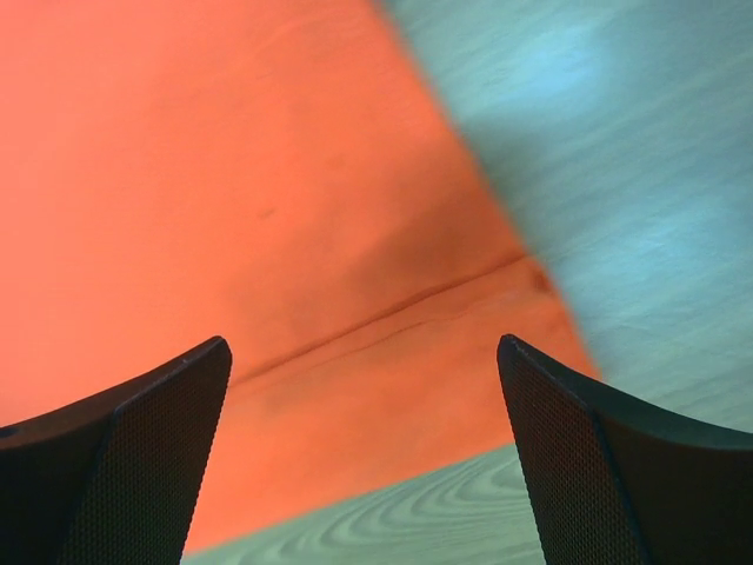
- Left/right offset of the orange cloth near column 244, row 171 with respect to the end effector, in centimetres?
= left 5.5
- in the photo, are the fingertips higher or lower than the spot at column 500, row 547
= higher
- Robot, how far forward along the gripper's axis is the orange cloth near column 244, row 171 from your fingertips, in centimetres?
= 9.4
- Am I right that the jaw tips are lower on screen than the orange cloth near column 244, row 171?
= yes
